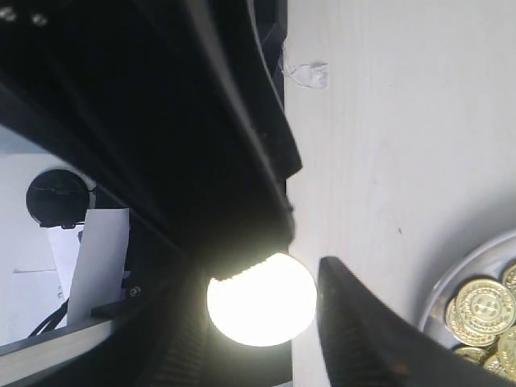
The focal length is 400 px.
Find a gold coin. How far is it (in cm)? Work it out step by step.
Location: (484, 302)
Edges: (485, 280), (485, 333)
Span in pixels = 333 - 280 = 53 px
Physical span ≈ 3.3 cm
Distance = focal length · physical span / span in pixels = 400 · 3.3 / 53 = 24.9 cm
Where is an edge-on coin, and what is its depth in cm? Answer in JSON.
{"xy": [476, 355], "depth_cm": 25.3}
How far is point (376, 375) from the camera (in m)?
0.07
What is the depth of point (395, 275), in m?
0.28
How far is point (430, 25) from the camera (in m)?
0.29
